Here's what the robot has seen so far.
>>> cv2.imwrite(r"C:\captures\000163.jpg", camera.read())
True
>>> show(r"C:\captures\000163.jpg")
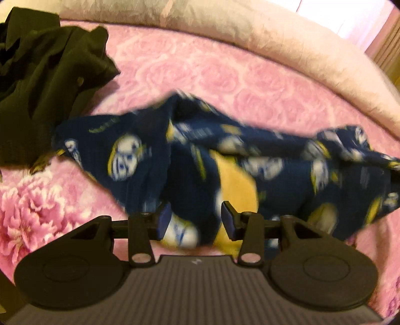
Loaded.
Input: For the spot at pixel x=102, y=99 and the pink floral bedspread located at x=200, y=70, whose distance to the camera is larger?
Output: The pink floral bedspread located at x=200, y=70
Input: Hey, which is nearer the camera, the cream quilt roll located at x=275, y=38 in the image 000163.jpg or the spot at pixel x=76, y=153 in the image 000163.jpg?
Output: The spot at pixel x=76, y=153 in the image 000163.jpg
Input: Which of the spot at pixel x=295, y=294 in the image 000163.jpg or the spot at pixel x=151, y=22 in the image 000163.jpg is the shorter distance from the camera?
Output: The spot at pixel x=295, y=294 in the image 000163.jpg
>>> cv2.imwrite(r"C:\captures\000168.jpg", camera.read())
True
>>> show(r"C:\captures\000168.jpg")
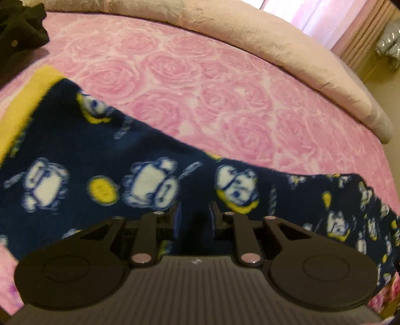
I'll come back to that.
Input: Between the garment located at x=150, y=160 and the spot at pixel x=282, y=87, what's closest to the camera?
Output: The garment located at x=150, y=160
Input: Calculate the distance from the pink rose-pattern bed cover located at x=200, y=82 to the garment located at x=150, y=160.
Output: 23.1 cm
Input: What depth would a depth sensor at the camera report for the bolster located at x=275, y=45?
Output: 49.1 cm
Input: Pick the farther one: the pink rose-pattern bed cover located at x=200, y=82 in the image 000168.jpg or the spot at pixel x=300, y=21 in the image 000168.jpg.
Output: The spot at pixel x=300, y=21 in the image 000168.jpg
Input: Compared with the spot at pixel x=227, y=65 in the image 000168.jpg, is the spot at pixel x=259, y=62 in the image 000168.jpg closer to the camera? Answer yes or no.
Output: No
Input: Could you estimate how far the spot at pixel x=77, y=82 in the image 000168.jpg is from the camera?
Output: 25.7 cm
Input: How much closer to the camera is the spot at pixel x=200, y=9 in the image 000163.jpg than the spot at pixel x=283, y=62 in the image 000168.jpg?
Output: 7.3 cm
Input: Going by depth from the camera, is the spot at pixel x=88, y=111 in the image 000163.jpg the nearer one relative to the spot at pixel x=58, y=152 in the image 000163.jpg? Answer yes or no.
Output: No
